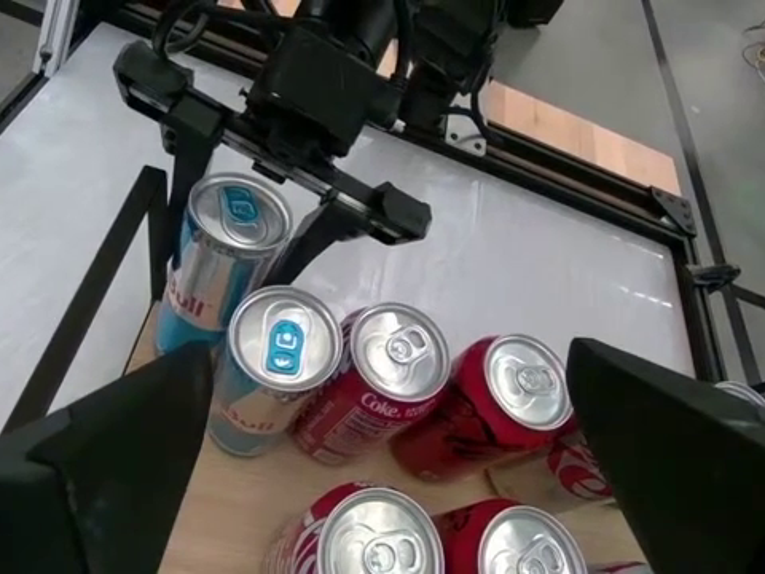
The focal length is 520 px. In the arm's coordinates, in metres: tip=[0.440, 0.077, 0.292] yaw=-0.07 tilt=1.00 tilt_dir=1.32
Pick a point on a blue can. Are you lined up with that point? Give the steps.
Blue can: pixel (222, 254)
Going straight down, the gripper lands at: (249, 550)
Error right in the image ≈ -0.041 m
Error up in the image ≈ 0.100 m
Image right, in the arm's axes = (cos(yaw), sin(yaw)) = (cos(-0.07), sin(-0.07)) = (0.998, -0.070)
Image up, in the arm's axes = (-sin(yaw), cos(yaw)) = (0.070, 0.998)
Move = error right * image right + error up * image up = -0.041 * (0.998, -0.070) + 0.100 * (0.070, 0.998) = (-0.034, 0.103) m
New position = tip + move = (0.440, 0.077) + (-0.034, 0.103) = (0.406, 0.180) m
Length of the move = sqrt((-0.034)^2 + 0.103^2) = 0.108 m
Lined up (within 0.02 m)? 0.108 >= 0.02, so no
